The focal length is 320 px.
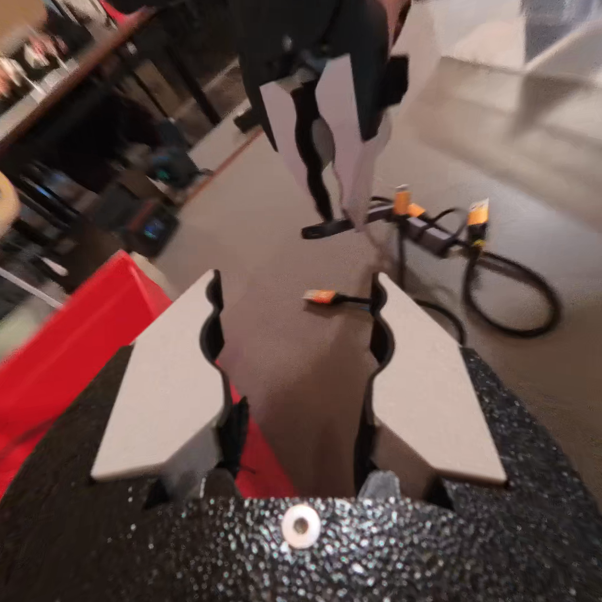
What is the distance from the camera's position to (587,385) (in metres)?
0.178

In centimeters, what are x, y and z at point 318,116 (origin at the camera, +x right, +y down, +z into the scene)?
(1.2, -12.0, 21.0)

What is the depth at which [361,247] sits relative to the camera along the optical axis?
0.310 m

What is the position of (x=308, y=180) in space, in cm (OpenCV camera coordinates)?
(0.5, -8.2, 21.7)

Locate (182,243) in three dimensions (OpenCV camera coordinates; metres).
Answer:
(-0.175, -0.084, 0.470)

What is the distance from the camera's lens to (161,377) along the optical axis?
8.0 centimetres

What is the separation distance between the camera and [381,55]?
155 mm

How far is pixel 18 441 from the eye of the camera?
11.62 inches

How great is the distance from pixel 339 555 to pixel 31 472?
0.191ft

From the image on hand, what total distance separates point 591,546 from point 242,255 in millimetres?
371

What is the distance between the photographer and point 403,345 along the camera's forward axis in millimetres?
92

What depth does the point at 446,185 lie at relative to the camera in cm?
30.5

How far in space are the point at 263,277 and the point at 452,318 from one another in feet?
0.640

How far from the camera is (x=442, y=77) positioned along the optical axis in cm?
40.5

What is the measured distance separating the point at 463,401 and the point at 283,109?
0.639 ft

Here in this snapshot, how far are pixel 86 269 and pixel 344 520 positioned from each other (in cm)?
67.3

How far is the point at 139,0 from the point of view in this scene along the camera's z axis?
113 mm

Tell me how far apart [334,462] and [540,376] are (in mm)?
138
